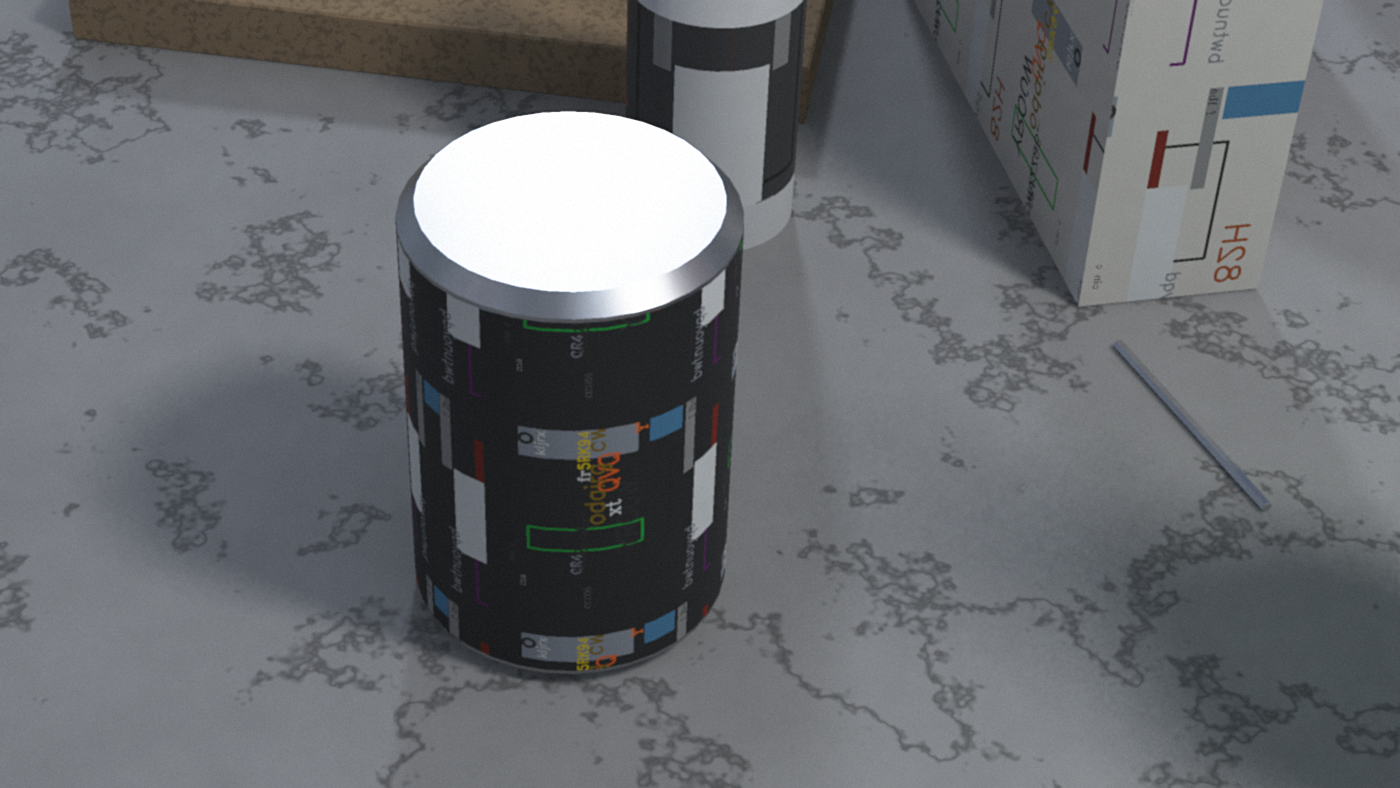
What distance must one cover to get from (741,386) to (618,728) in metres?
0.126

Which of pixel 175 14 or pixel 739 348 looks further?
pixel 175 14

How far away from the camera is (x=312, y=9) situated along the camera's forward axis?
738 millimetres

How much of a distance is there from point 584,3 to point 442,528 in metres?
0.261

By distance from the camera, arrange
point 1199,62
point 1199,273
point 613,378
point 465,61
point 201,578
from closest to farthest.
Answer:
1. point 613,378
2. point 201,578
3. point 1199,62
4. point 1199,273
5. point 465,61

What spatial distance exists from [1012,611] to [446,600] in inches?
5.31

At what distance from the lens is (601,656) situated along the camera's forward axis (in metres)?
0.545

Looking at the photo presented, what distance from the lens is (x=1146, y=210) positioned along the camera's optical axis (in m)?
0.649

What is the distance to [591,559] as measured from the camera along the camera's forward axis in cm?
52.5

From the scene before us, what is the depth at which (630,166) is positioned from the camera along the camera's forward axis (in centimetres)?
51.8

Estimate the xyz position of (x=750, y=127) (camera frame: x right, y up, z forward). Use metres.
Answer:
(0.014, 0.073, 0.657)

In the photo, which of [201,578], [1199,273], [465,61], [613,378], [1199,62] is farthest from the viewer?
[465,61]

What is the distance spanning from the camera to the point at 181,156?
70.9 centimetres

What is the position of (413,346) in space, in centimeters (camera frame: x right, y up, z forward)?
(-6.1, 1.0, 51.2)

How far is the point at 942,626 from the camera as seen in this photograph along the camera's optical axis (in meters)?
0.569

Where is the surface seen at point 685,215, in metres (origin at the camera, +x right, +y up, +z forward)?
(-0.003, 0.038, 0.504)

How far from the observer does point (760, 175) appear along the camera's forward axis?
0.669 m

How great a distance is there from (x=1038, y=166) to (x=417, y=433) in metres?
0.237

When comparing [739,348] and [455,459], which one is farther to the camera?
[739,348]

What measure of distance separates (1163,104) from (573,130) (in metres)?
0.180

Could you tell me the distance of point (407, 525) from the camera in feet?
1.933

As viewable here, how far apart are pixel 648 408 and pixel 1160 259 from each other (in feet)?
0.702

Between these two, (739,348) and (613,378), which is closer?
(613,378)
